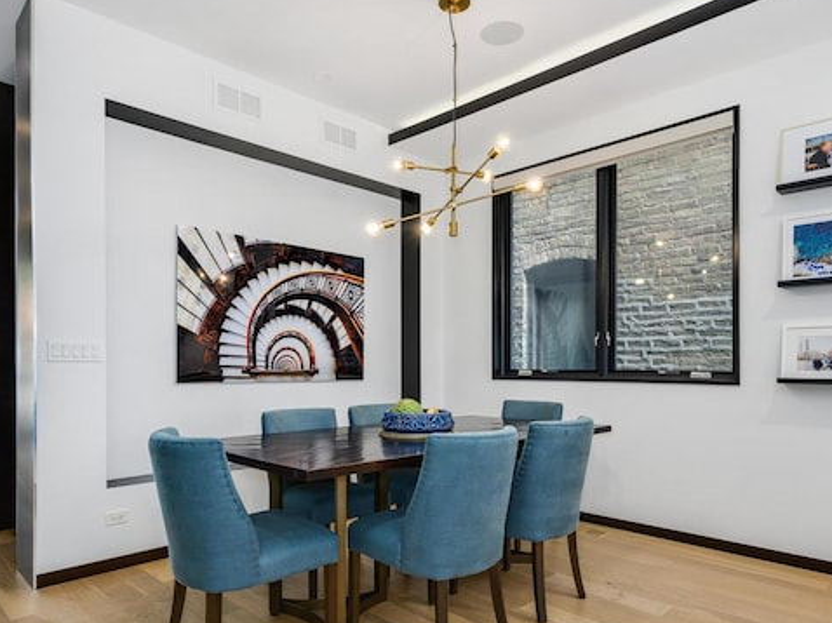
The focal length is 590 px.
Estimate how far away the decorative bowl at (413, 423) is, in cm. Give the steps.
Edges: (380, 422), (454, 422)
Real size ≈ 36.8 cm
Size in the image = 454 - 380 = 74 px
Depth = focal length * real size / size in the image = 590 * 36.8 / 74 = 293.4 cm
